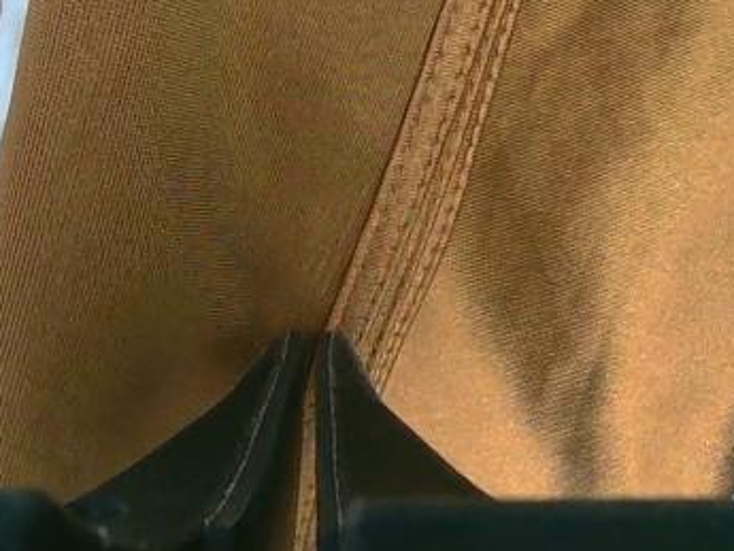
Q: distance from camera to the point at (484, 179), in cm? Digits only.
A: 15.0
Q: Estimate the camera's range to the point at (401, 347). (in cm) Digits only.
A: 15.6
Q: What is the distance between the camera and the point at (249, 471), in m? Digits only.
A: 0.084
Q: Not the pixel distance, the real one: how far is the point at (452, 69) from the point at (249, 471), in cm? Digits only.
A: 8.3
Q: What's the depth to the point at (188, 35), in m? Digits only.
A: 0.125
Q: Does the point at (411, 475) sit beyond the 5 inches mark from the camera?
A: No.
